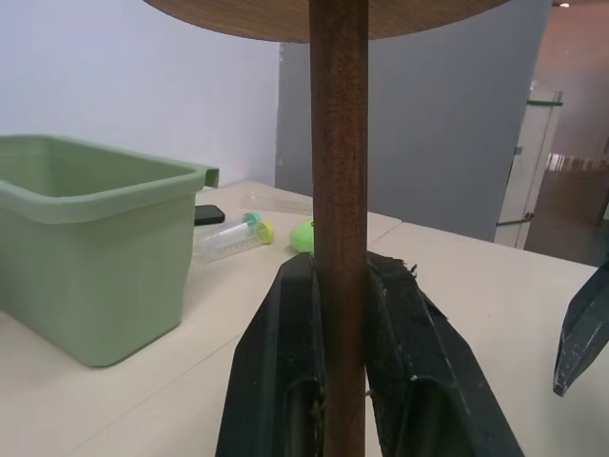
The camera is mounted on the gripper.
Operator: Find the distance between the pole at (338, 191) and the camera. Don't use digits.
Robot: Seven centimetres.
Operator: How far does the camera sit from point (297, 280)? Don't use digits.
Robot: Eight centimetres.
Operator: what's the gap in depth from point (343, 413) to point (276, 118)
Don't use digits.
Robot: Eighty-eight centimetres.
